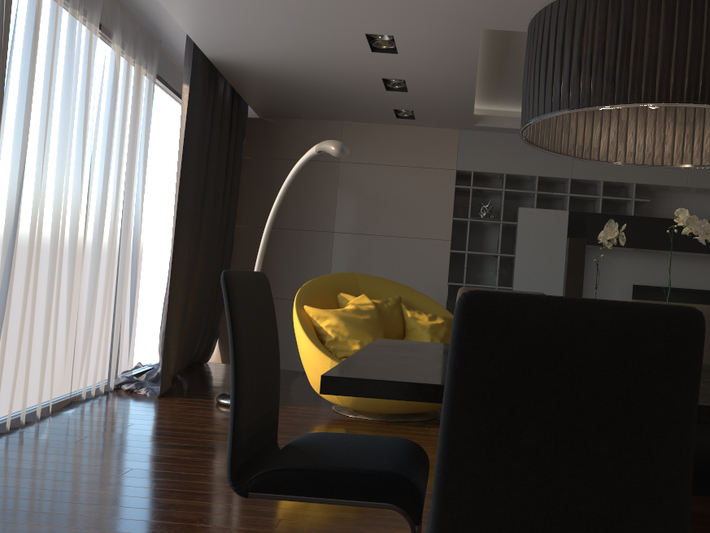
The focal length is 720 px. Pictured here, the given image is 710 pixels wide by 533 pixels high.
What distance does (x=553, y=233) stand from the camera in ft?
22.4

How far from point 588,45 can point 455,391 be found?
1.02 meters

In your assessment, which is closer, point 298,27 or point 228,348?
point 298,27

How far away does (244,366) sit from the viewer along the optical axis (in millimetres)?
1887

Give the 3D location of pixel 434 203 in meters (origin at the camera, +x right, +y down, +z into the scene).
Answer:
(0.78, -0.62, 7.00)

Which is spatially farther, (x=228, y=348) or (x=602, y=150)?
(x=228, y=348)

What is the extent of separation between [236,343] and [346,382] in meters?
0.47

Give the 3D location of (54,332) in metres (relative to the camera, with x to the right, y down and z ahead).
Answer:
(-1.77, 0.39, 4.53)

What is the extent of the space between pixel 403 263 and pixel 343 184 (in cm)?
98

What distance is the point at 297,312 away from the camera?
505 cm

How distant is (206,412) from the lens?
493 centimetres

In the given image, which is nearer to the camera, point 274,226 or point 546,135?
point 546,135

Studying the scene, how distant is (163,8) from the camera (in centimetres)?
508

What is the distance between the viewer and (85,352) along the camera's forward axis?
4.96 metres

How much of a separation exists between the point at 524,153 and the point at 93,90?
3897 millimetres

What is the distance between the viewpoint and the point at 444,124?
269 inches

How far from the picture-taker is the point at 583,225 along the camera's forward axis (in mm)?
6784

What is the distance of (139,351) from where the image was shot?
248 inches

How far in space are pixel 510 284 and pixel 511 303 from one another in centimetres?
635

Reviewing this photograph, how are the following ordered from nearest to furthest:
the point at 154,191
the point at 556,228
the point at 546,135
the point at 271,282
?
1. the point at 546,135
2. the point at 154,191
3. the point at 556,228
4. the point at 271,282

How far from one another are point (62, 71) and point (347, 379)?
3.58 m

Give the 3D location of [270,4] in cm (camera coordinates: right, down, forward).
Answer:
(-48, -151, 424)

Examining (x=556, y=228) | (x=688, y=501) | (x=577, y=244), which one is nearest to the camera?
(x=688, y=501)
